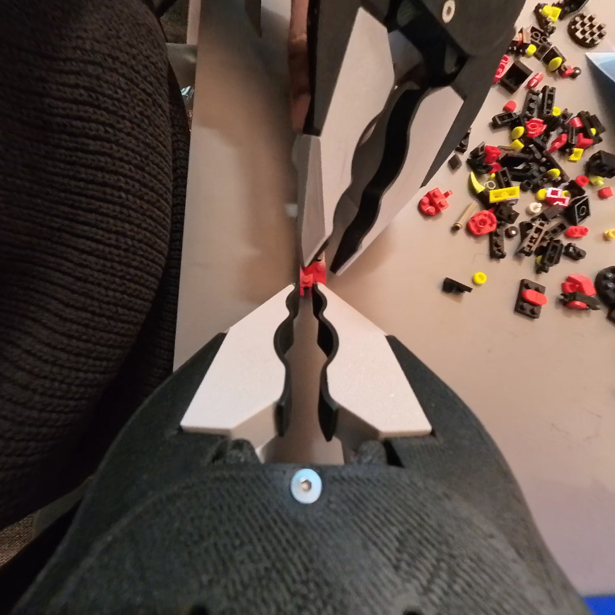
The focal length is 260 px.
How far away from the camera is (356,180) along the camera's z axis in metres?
0.157

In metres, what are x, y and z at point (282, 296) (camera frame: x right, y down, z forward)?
(-0.011, -0.005, 0.116)

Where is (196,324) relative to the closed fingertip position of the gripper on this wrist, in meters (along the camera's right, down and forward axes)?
(-0.068, 0.025, 0.005)

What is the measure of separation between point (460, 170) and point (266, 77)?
6.29 inches

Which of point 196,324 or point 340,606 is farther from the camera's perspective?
point 196,324

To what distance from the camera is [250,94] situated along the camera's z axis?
7.35 inches

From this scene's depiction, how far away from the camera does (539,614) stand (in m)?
0.037

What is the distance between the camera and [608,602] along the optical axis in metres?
0.149

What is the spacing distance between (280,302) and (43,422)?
0.110 metres

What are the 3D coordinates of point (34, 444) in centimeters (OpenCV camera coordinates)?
(-11.4, 5.7, 10.7)

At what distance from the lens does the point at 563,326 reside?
7.13 inches

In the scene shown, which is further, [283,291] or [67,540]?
[283,291]

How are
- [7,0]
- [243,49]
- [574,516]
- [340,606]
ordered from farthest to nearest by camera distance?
[243,49] > [574,516] > [7,0] > [340,606]

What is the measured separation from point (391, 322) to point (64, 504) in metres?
0.310

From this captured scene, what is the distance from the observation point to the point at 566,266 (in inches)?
7.43

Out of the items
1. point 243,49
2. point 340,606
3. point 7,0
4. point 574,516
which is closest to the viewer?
point 340,606

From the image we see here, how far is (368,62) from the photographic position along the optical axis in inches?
3.95

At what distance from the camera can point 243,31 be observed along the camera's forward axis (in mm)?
194

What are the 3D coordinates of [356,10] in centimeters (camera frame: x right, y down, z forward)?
(1.7, -10.4, 9.0)

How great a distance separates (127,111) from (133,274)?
0.072 m

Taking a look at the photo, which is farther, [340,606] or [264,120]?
[264,120]

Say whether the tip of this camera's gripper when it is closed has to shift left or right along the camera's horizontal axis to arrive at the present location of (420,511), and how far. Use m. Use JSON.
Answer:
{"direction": "right", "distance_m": 0.020}

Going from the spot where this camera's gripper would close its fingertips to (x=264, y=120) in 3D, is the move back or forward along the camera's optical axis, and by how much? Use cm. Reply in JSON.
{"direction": "forward", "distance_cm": 3.2}

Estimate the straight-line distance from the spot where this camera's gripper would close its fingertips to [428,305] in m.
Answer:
0.086

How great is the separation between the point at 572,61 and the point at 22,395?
437mm

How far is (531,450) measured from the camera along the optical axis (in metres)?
0.165

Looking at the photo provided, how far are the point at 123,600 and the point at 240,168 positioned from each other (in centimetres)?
19.7
